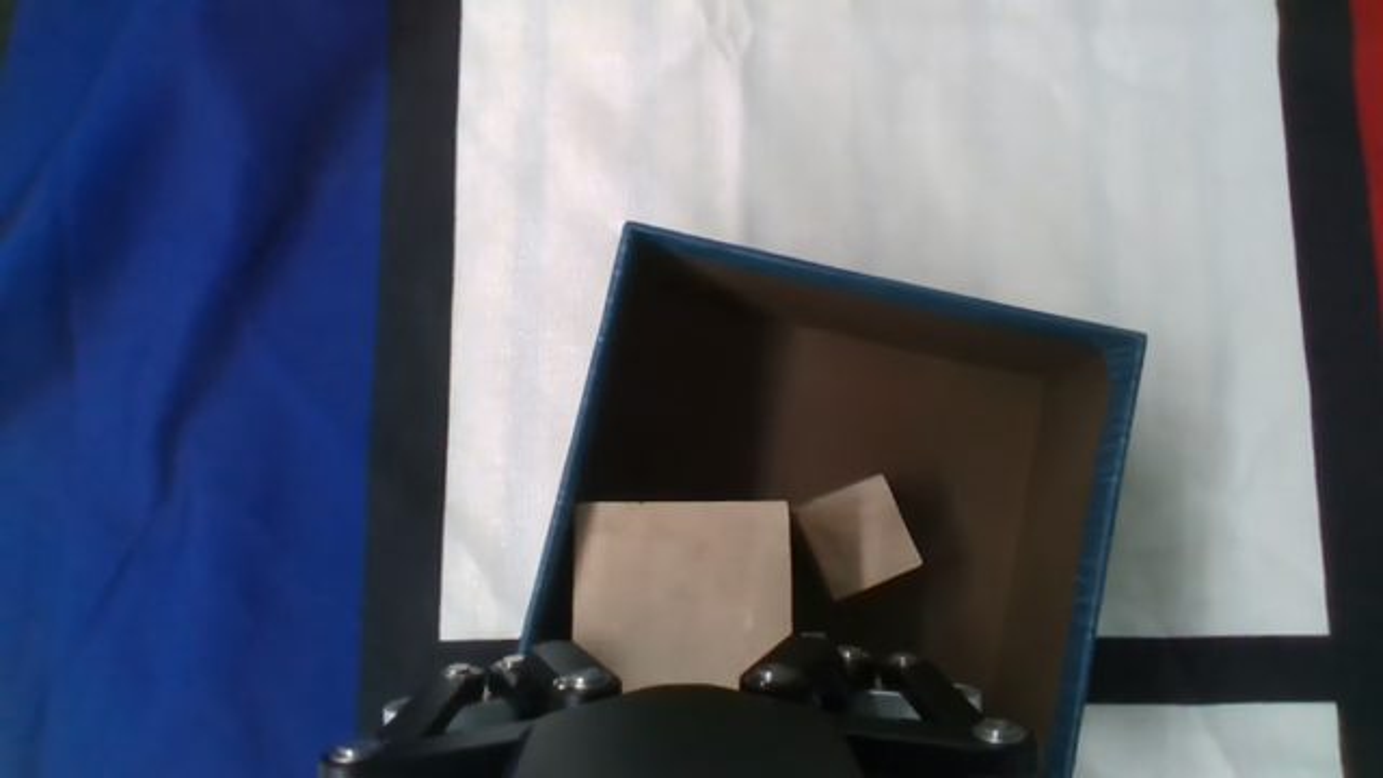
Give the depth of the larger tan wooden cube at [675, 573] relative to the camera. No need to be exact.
Approximately 265 mm.

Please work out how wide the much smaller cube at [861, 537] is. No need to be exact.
About 30 mm across.

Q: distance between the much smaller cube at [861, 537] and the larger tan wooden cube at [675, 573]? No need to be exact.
Around 65 mm, point to point.

